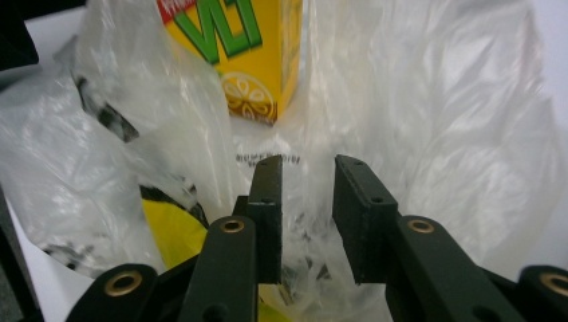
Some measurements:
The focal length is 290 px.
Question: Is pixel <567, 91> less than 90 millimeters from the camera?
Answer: No.

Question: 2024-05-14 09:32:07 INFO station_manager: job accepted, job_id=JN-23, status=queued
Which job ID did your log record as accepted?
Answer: JN-23

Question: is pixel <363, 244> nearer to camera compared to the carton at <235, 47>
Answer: Yes.

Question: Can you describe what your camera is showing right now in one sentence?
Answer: A black two-jaw gripper reaches over a crumpled, translucent plastic bag, with a yellow drink carton with green lettering at the top of the view.

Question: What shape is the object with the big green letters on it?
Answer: A rectangular box

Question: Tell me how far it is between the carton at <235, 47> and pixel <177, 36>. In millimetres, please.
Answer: Roughly 32 millimeters.

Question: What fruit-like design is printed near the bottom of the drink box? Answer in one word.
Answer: Citrus

